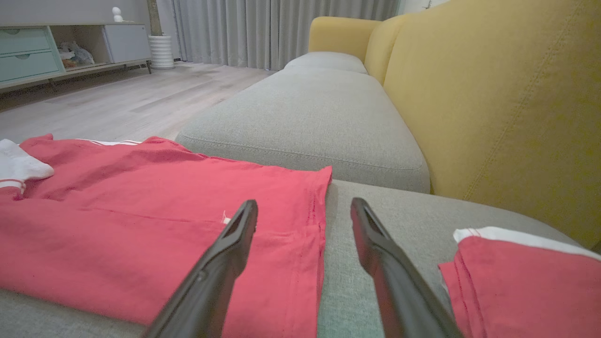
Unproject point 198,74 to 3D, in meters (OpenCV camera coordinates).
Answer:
(-1.151, -1.267, 2.571)

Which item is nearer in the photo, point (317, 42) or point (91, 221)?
point (91, 221)

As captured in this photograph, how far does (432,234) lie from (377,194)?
84mm

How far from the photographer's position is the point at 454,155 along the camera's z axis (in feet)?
1.39

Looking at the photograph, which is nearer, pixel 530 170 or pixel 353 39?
pixel 530 170

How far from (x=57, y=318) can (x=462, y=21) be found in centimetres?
75.6

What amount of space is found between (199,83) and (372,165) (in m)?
2.34

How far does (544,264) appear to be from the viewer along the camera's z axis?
0.14m

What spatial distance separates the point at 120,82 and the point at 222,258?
9.172ft

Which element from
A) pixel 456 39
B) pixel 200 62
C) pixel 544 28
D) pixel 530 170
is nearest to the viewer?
pixel 544 28

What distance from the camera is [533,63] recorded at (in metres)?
0.29

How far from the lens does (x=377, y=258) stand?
0.08 m

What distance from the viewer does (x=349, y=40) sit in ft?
7.15

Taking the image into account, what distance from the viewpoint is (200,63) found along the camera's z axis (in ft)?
10.66

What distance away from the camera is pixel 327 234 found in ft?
0.67

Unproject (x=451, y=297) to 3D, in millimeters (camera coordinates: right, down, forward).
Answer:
(94, 68, 141)

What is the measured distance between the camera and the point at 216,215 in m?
0.21

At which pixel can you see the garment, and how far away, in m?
(141,211), 0.207 m

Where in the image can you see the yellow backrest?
[492, 94]

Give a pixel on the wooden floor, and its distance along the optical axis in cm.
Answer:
(117, 103), 161.1 cm
